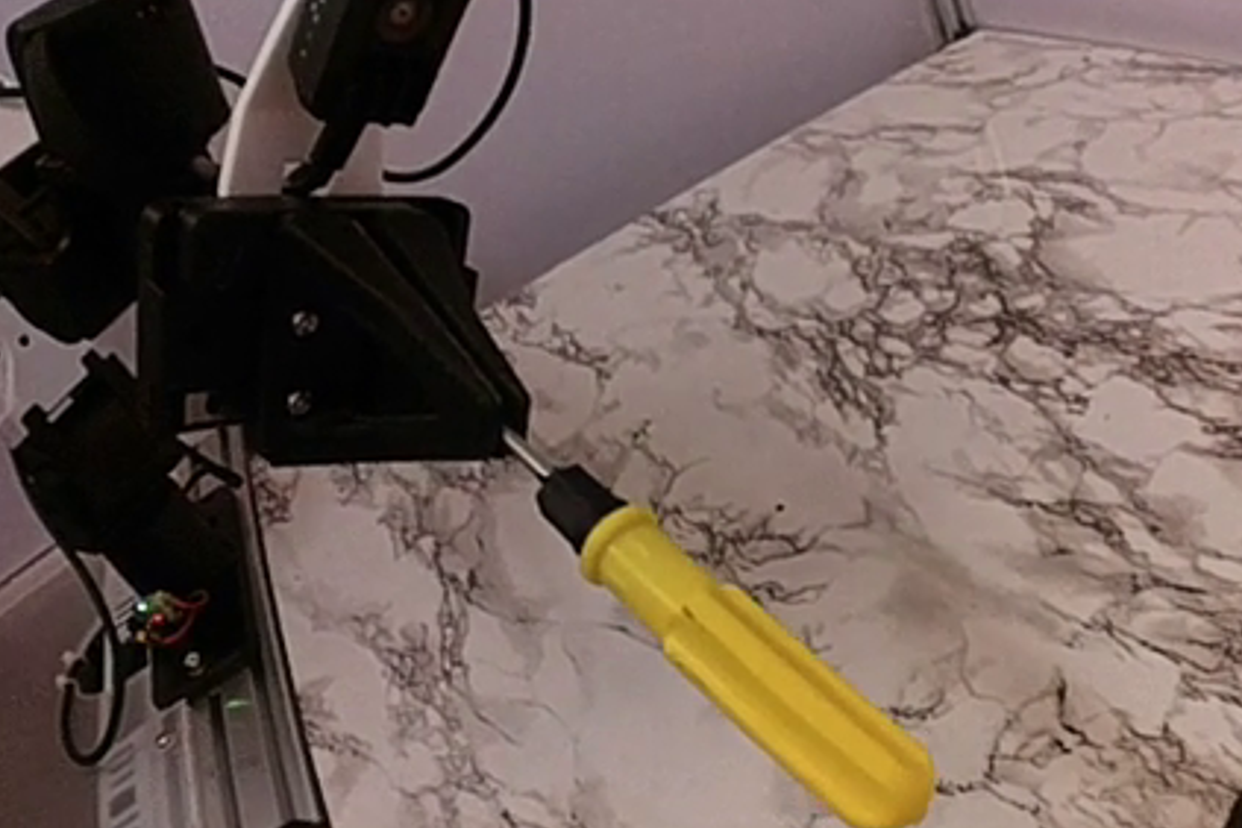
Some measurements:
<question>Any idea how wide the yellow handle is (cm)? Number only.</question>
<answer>1.8</answer>
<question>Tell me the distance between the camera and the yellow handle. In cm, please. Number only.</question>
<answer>16.7</answer>
